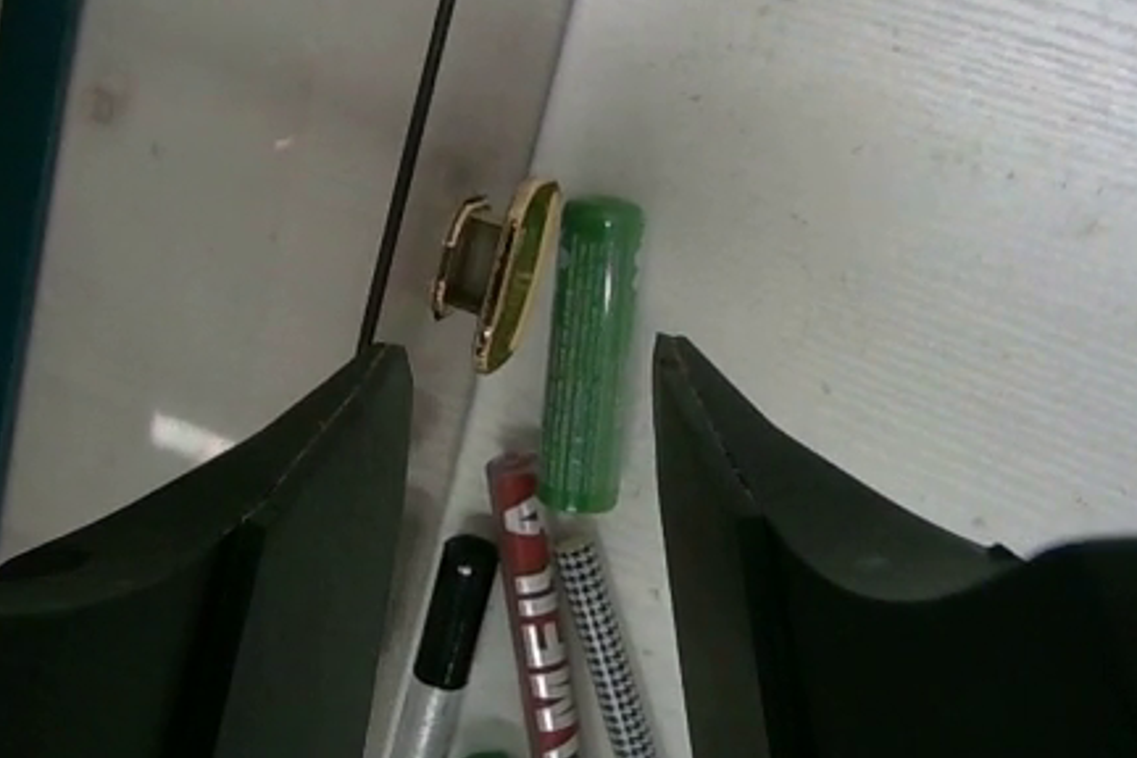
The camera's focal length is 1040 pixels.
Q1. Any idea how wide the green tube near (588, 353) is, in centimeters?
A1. 1.6 cm

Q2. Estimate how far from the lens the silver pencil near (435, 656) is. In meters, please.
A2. 0.250 m

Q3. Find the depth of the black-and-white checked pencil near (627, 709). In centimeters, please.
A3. 24.4 cm

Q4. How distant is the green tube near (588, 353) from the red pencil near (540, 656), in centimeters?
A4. 7.5 cm

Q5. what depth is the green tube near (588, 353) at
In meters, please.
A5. 0.224 m

